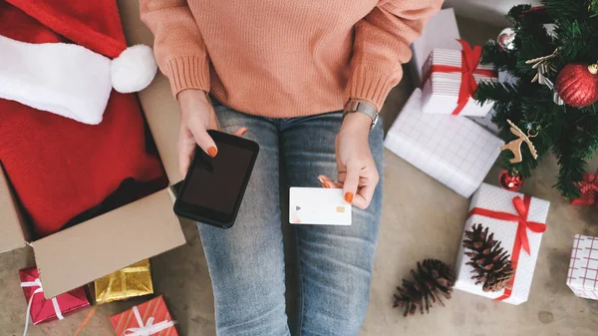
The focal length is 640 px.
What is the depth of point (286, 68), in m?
0.913
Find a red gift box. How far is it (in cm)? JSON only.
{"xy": [50, 305], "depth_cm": 109.4}
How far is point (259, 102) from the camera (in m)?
0.960
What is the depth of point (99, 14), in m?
1.019
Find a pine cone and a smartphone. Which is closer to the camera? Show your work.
Pine cone: pixel (488, 259), depth ≈ 109.0 cm
Smartphone: pixel (217, 181), depth ≈ 87.5 cm
Depths: 87.5 < 109.0
Closer to the camera: smartphone
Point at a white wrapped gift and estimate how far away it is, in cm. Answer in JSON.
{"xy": [444, 147], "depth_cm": 116.0}
